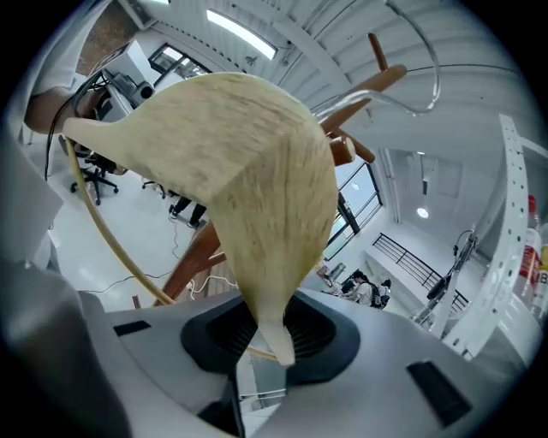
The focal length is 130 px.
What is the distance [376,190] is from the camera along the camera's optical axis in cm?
461.2

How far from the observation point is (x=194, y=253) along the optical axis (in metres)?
0.150

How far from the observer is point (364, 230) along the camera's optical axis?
520.4cm

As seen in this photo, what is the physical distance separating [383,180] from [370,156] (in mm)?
5772

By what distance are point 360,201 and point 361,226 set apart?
4.352ft

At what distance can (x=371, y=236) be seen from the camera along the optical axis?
521.1 cm

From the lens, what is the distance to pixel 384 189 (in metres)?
4.267

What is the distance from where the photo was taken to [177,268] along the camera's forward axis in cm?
15.7

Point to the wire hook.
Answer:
[437, 77]

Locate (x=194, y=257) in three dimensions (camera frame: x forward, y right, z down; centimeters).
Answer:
(15.1, -10.3, 4.7)

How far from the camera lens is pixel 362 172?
4.082m

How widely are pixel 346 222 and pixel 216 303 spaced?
5.630 m

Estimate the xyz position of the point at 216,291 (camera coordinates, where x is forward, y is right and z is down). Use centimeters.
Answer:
(133.0, -66.6, 81.0)

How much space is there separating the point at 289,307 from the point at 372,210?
6.827 m

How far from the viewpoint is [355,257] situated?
5370 mm
